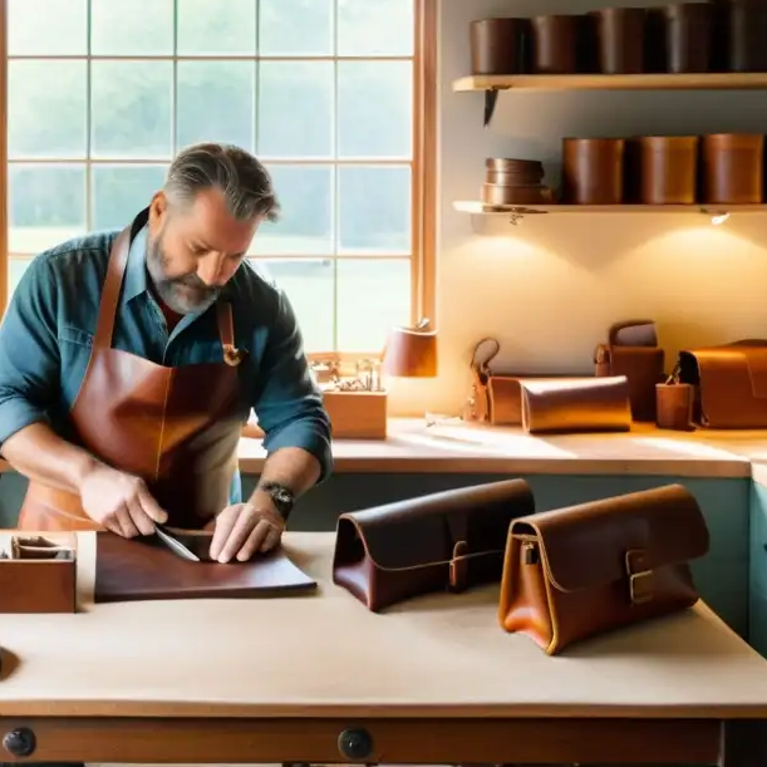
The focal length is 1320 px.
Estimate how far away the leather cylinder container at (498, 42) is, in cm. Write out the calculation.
Endpoints: (469, 42), (527, 42)
Physical span ≈ 19.4 cm
Span in the image = 527 - 469 = 58 px
Distance from the camera = focal length * physical span / span in the image = 1320 * 19.4 / 58 = 441.5 cm
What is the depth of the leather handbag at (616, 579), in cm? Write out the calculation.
Endpoints: (499, 595), (709, 547)
Physical span ≈ 37.4 cm
Span in the image = sqrt((709 - 499)^2 + (595 - 547)^2) = 215 px
Distance from the camera = focal length * physical span / span in the image = 1320 * 37.4 / 215 = 229.6 cm
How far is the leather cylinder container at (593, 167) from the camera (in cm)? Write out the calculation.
Endpoints: (593, 138), (593, 204)
Physical span ≈ 22.7 cm
Span in the image = 204 - 138 = 66 px
Distance from the camera = focal length * physical span / span in the image = 1320 * 22.7 / 66 = 454.0 cm
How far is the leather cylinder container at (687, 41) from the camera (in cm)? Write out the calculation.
Endpoints: (687, 2), (687, 73)
Physical span ≈ 24.0 cm
Span in the image = 73 - 2 = 71 px
Distance from the camera = focal length * physical span / span in the image = 1320 * 24.0 / 71 = 446.2 cm
